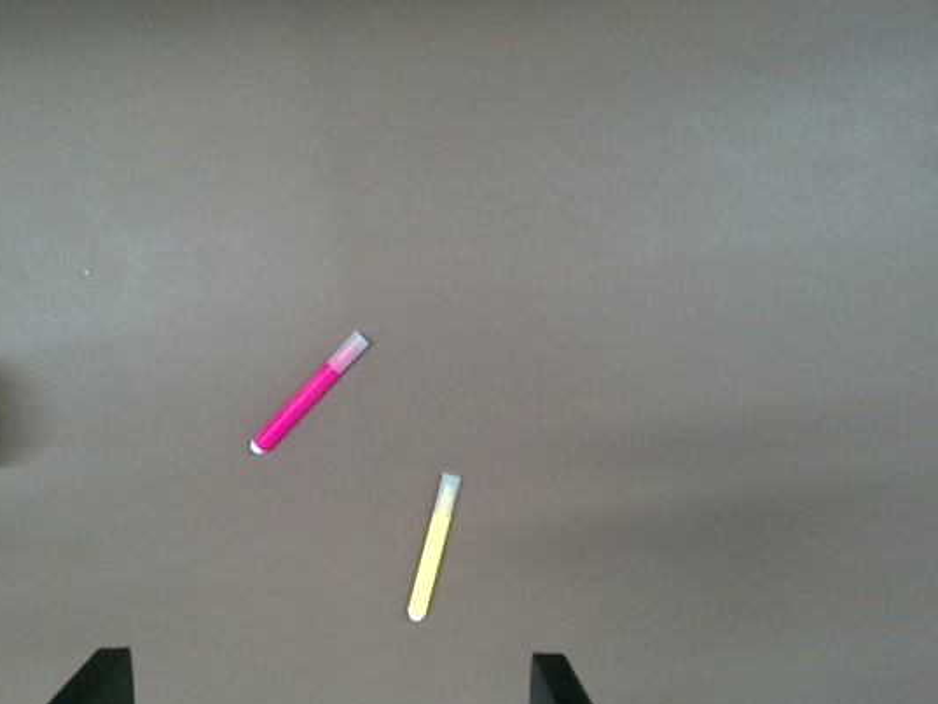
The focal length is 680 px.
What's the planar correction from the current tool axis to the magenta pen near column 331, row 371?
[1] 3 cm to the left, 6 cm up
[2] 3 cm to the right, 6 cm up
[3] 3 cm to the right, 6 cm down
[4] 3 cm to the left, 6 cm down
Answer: 1
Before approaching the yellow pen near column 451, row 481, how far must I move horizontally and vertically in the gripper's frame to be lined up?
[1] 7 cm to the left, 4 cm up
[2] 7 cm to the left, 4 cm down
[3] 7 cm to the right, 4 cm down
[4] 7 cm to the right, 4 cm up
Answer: 3
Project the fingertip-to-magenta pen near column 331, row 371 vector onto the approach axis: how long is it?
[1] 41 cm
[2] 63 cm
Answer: 1
